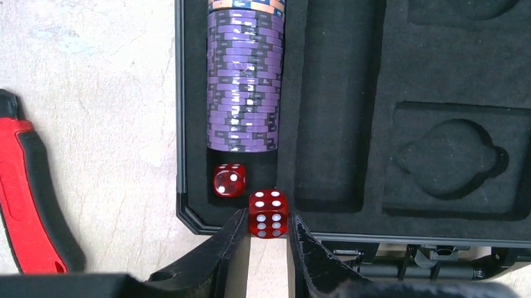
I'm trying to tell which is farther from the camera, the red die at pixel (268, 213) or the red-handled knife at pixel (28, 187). The farther one is the red-handled knife.
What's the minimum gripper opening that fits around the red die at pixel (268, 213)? Around 1.9 centimetres across.
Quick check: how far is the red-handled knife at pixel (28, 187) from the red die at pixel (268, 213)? Somewhere around 18.5 centimetres.
